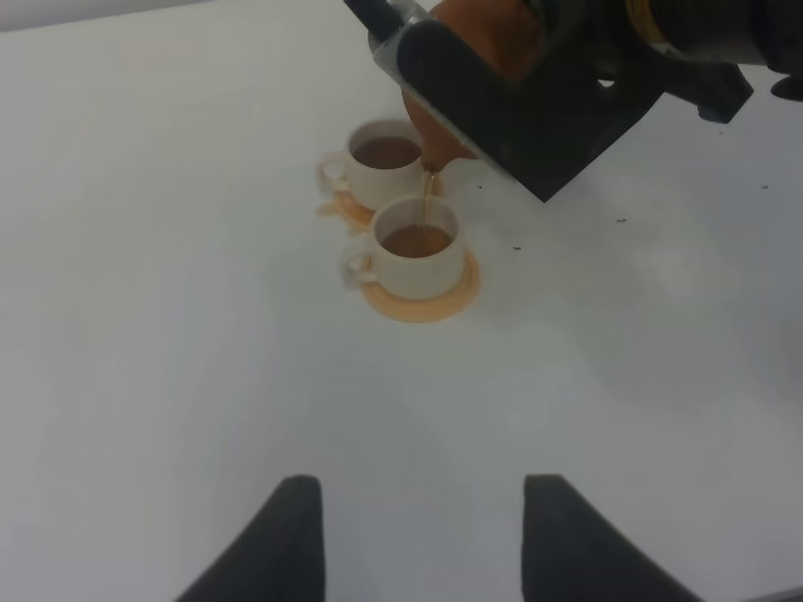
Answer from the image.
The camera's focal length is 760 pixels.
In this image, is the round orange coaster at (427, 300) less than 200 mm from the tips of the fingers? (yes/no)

no

